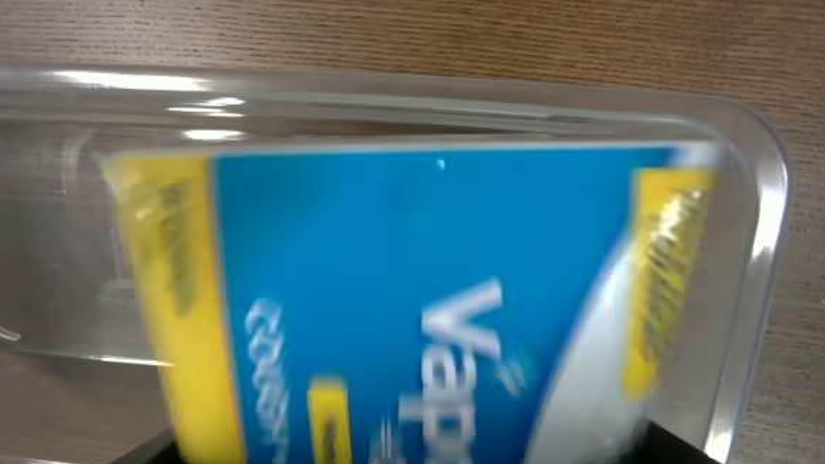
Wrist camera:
Prompt: Relative to my fingertips, how far to the side is the container at <68, 398>?
Response: Left by 7.2 inches

Prompt: From the tips of the fingers, how far forward along the approach axis is the container at <68, 398>?
Response: 4.3 inches

